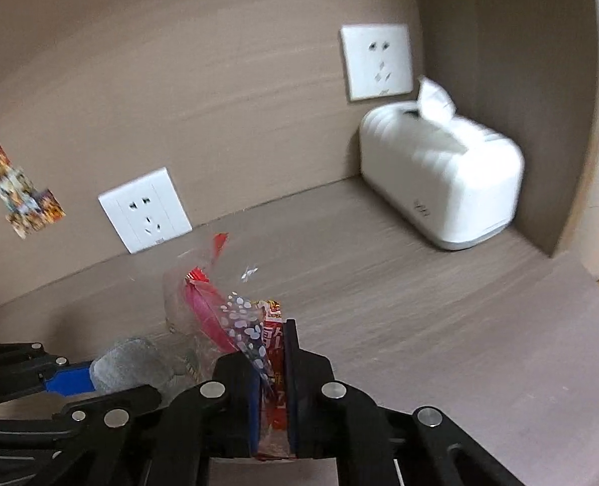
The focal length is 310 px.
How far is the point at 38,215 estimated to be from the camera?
0.895ft

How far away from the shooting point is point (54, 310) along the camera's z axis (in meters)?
0.28

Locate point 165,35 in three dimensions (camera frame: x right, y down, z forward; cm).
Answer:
(-12.0, -19.9, 22.3)

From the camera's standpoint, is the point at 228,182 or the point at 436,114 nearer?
the point at 436,114

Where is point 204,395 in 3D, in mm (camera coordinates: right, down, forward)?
(-25, 41, 73)

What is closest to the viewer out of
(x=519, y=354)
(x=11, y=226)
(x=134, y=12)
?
(x=519, y=354)

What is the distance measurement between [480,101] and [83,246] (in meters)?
0.48

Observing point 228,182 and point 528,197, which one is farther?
point 228,182

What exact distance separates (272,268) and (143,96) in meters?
0.21

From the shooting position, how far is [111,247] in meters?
0.33

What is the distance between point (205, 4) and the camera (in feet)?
0.71

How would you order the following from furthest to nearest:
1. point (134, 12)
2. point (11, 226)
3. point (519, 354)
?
1. point (11, 226)
2. point (134, 12)
3. point (519, 354)

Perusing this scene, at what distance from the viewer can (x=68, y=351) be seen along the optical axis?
0.760ft

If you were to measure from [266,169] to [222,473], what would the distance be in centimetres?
30.1

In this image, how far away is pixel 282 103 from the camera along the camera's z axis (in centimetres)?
30.4

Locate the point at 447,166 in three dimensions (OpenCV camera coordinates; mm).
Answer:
(113, -59, 211)

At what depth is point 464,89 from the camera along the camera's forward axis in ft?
0.85

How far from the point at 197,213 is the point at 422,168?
25.1cm

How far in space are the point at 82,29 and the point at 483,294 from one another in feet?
1.41

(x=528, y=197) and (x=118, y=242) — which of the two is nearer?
(x=528, y=197)

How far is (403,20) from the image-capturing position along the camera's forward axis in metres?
0.27

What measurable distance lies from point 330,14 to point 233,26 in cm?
10.1

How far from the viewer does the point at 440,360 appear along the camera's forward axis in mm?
184
